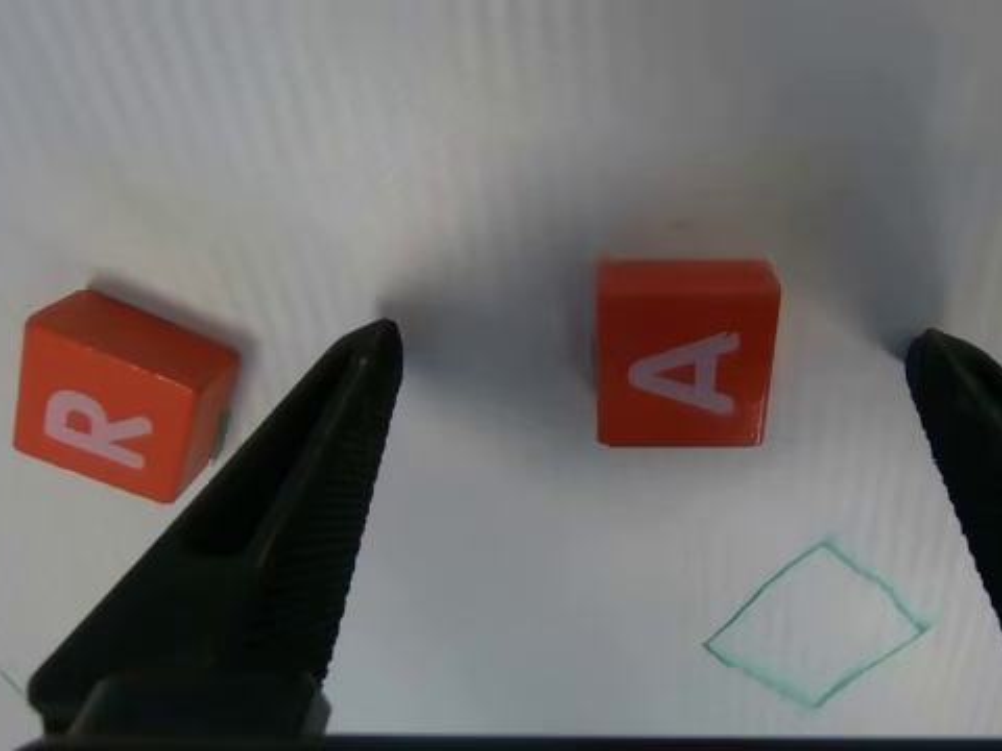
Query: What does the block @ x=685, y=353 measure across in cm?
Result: 3
